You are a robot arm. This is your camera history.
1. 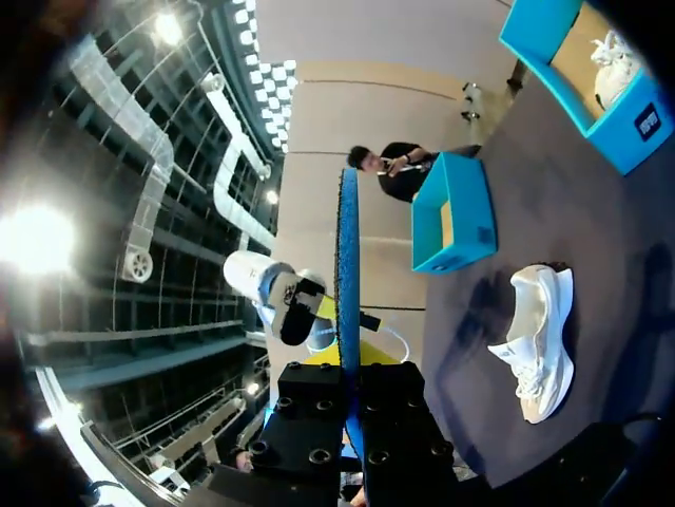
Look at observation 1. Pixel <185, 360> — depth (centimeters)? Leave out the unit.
365
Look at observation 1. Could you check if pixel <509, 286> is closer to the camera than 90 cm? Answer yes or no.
yes
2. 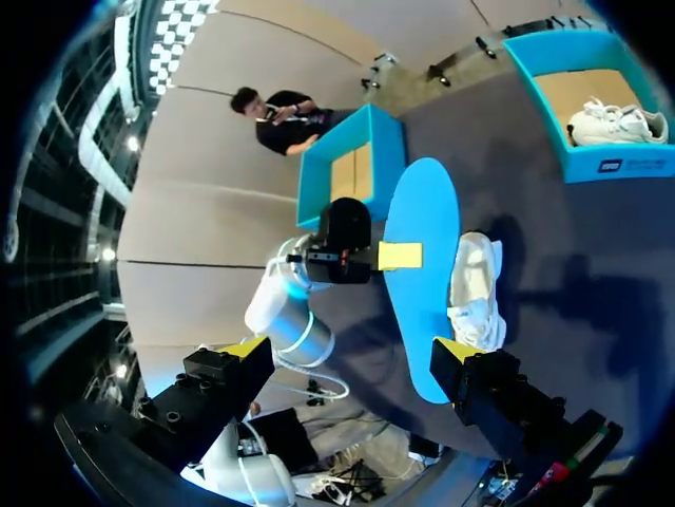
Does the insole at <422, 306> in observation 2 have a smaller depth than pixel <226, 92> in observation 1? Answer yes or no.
yes
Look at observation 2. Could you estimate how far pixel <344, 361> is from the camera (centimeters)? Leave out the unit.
75
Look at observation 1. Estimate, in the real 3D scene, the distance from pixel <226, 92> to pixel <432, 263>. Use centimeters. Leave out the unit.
628
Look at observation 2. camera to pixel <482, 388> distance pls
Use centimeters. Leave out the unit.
6
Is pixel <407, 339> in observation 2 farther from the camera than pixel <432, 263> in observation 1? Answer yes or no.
no
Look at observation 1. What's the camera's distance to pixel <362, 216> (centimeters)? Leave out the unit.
207
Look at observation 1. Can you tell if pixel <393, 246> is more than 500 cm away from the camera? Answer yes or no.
no
